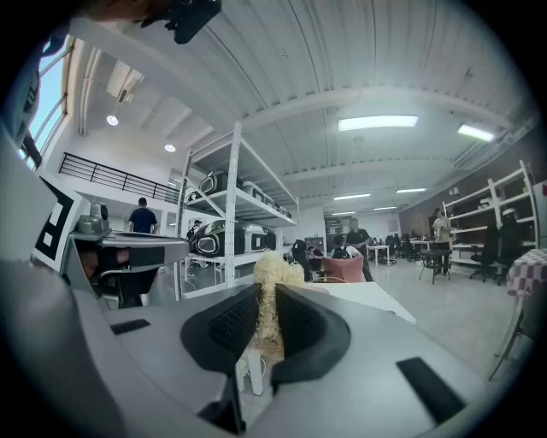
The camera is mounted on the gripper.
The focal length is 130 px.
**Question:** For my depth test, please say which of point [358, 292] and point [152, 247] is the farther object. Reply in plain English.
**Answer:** Point [358, 292] is the farther one.

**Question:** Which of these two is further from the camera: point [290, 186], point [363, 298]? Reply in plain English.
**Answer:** My answer is point [290, 186].

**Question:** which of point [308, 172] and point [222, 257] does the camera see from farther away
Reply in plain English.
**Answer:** Point [308, 172] is the more distant one.

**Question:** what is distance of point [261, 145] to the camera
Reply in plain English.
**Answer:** Around 2309 mm.

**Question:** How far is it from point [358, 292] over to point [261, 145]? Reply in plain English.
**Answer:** roughly 2632 mm

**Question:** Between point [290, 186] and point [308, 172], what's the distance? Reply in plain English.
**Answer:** About 961 mm.

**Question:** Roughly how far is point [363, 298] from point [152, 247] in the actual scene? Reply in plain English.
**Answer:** I get 963 mm.

